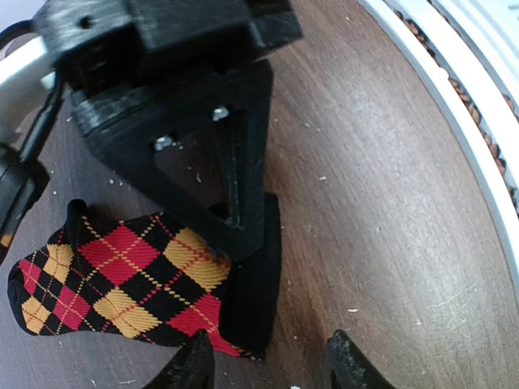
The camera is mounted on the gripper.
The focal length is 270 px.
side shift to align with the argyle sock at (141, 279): 7.5 cm to the left
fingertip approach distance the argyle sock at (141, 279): 4.9 cm
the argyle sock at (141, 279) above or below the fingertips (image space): above
